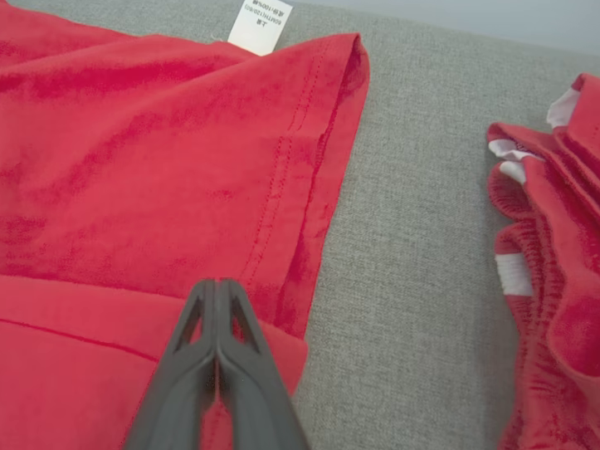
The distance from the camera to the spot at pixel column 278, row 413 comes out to 0.065 m.
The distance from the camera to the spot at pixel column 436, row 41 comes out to 0.259 m.
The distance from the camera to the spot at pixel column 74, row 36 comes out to 0.206 m.
